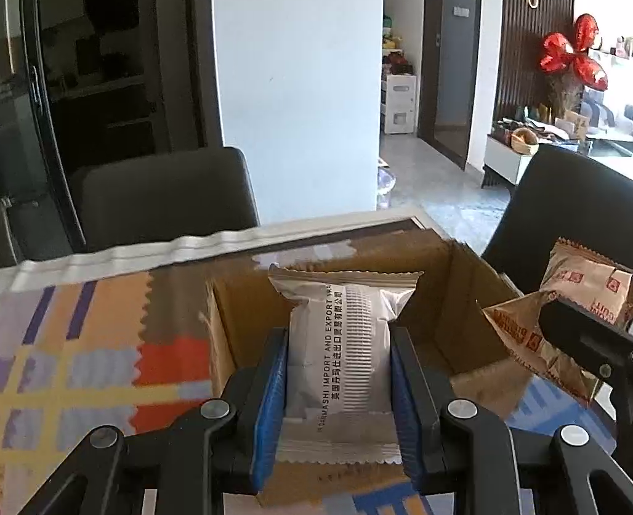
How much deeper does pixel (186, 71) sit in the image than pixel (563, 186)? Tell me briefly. Depth difference is 22.6 in.
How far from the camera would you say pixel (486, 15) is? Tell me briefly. Estimated at 78.0 in.
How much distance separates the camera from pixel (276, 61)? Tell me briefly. I'd say 46.1 in.
